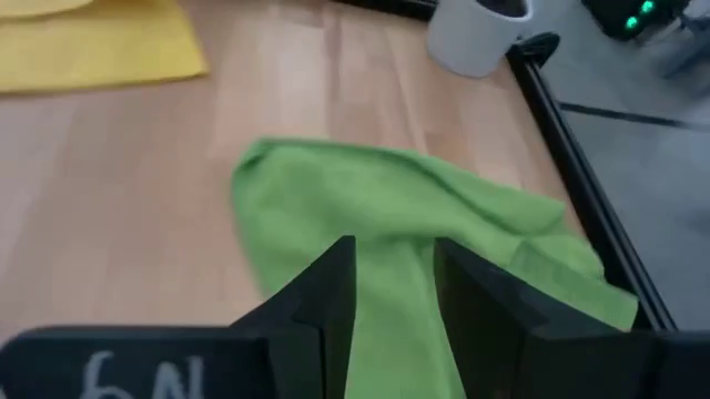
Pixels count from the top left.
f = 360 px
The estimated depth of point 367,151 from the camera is 12 inches.
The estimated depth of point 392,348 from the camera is 8 inches.
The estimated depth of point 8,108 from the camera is 9 inches.
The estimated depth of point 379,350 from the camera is 8 inches.
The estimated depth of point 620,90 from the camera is 90 inches.
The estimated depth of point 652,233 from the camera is 67 inches.
